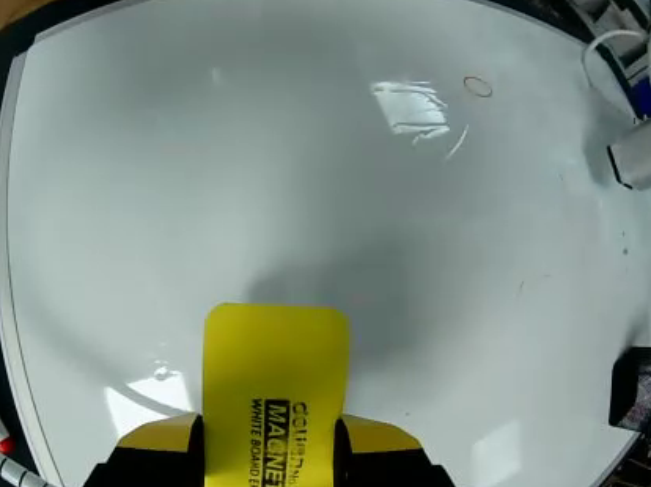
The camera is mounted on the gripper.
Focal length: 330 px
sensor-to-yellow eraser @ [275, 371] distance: 3.7 in
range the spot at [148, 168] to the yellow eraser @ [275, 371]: 5.6 in
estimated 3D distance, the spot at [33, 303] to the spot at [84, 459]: 3.9 in
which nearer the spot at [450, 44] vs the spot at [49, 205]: the spot at [49, 205]
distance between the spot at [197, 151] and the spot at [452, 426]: 9.0 in
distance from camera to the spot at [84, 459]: 4.8 in
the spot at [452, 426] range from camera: 6.9 in
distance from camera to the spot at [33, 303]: 5.3 in
